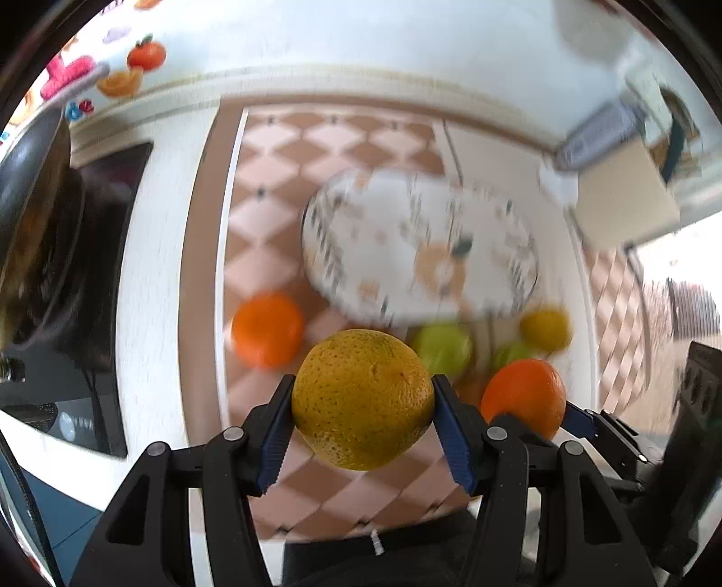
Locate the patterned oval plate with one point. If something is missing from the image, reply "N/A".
<420, 253>

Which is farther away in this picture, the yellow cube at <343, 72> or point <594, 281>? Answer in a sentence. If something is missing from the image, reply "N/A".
N/A

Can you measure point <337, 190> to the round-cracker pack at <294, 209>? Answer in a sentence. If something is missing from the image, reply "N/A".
N/A

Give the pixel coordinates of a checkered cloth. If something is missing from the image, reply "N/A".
<271, 212>

